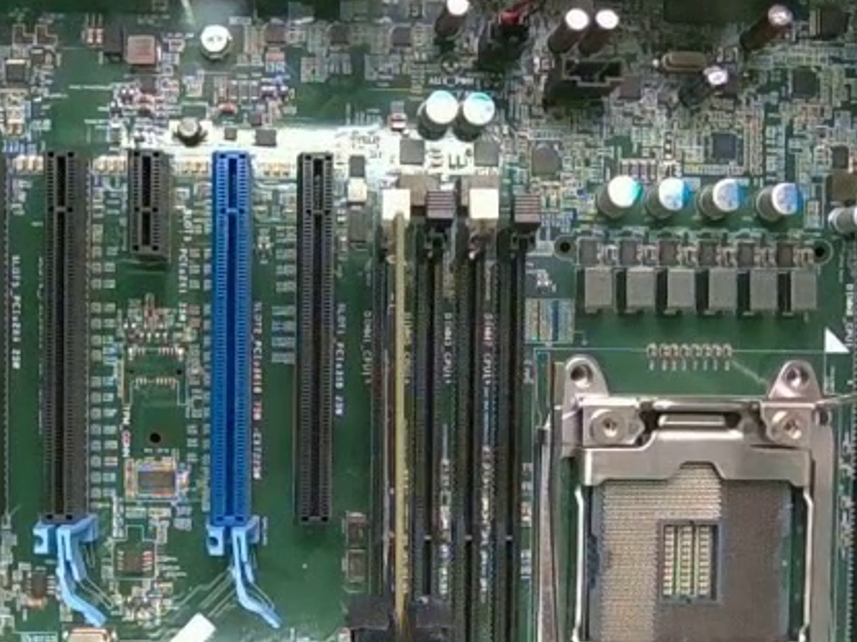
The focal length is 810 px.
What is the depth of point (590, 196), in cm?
20.5
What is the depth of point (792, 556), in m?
0.206
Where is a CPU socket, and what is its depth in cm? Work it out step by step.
Pixel: (701, 496)
Edge pixels: (572, 554), (832, 552)
Apparent size = √((832 - 572)² + (554 - 552)²) = 260 px
True size ≈ 6.9 cm
Depth = focal length · true size / apparent size = 810 · 6.9 / 260 = 21.5 cm
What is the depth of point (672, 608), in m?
0.204
